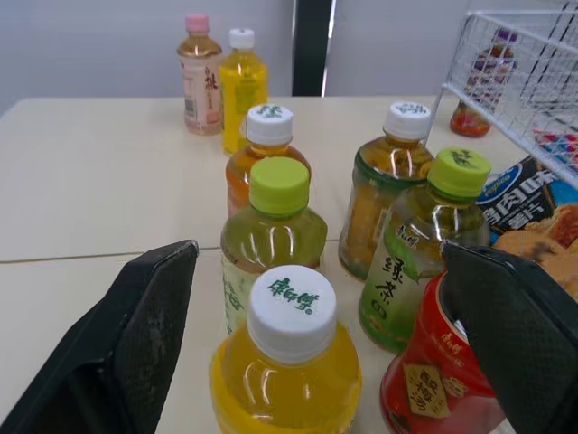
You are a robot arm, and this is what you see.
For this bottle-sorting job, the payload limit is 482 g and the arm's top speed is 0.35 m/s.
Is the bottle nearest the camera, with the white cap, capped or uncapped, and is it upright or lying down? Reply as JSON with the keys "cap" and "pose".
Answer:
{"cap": "capped", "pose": "upright"}
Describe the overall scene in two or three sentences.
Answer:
Several bottled drinks stand on pale tables, with dark gripper fingers showing at the lower left and right. On the right there is a white wire basket along with a dark snack packet. A plain light wall with a dark vertical strip is in the background.
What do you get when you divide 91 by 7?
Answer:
It's 13
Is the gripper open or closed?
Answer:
The gripper is open.
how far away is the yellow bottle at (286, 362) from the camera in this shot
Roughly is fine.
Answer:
About 5 inches from the camera.
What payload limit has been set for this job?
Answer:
The payload limit is 482 g.
